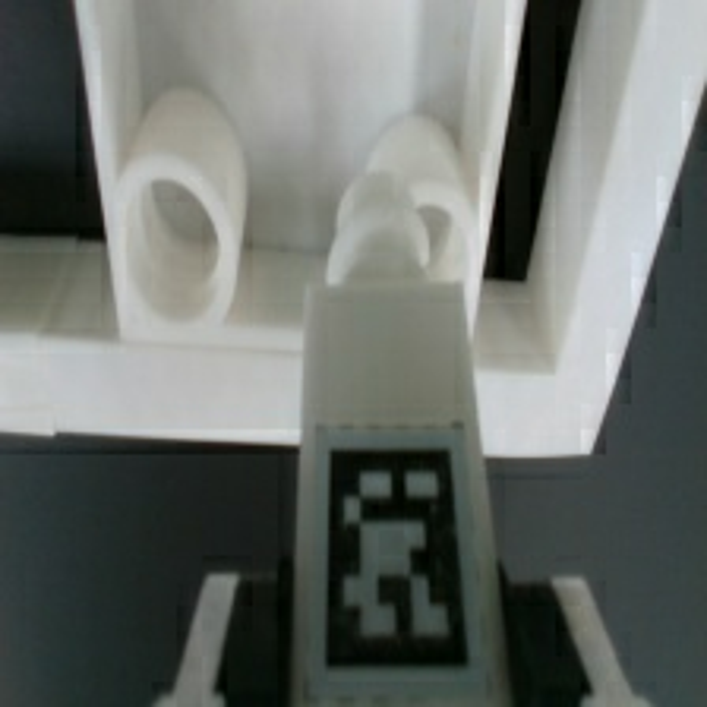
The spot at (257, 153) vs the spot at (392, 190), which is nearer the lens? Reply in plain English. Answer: In the comparison between the spot at (257, 153) and the spot at (392, 190), the closer to the camera is the spot at (392, 190).
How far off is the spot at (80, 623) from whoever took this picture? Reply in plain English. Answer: In camera coordinates, the spot at (80, 623) has a depth of 227 millimetres.
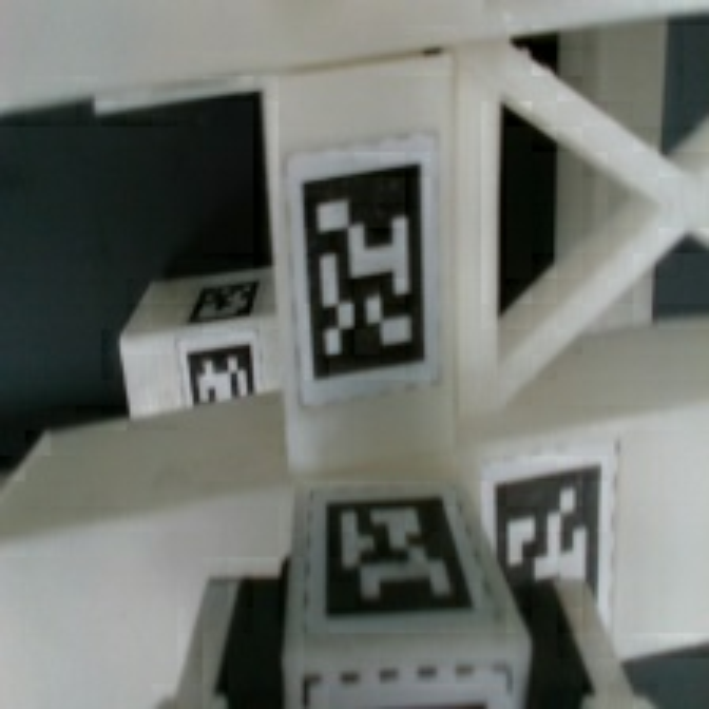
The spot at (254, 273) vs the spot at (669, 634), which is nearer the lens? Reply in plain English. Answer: In the comparison between the spot at (254, 273) and the spot at (669, 634), the closer to the camera is the spot at (669, 634).
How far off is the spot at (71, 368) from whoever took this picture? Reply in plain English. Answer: In camera coordinates, the spot at (71, 368) has a depth of 189 millimetres.
